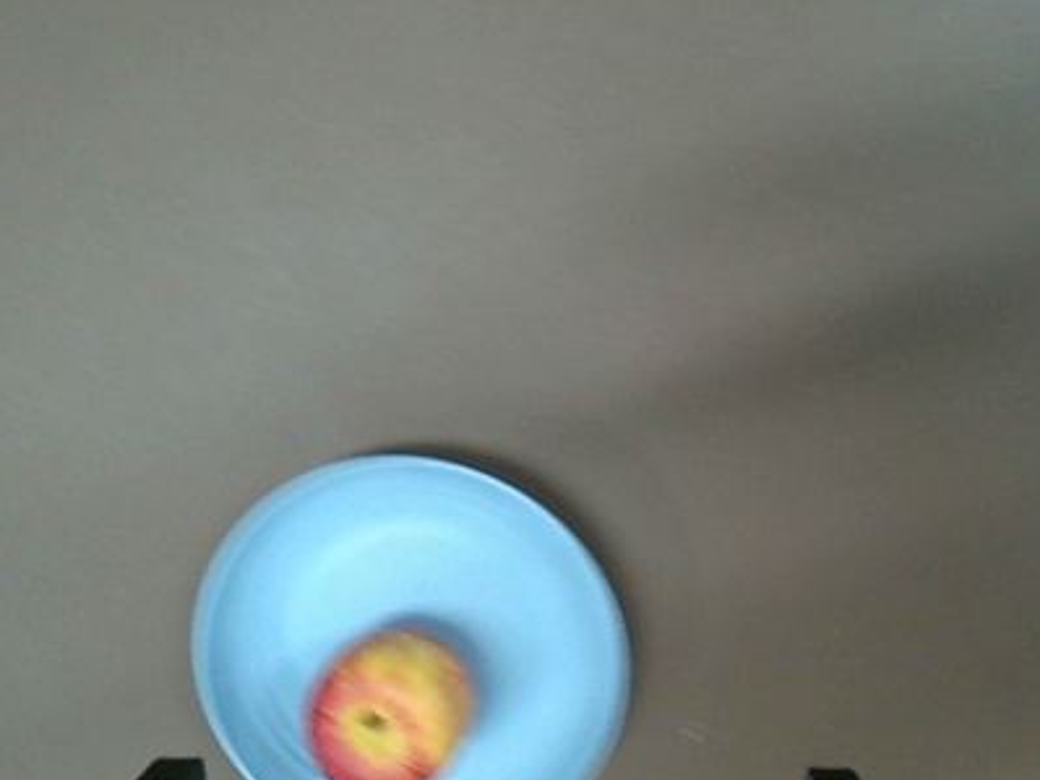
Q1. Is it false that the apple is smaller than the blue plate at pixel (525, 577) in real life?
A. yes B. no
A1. B. no

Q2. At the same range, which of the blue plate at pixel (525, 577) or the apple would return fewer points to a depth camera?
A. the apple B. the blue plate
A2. A. the apple

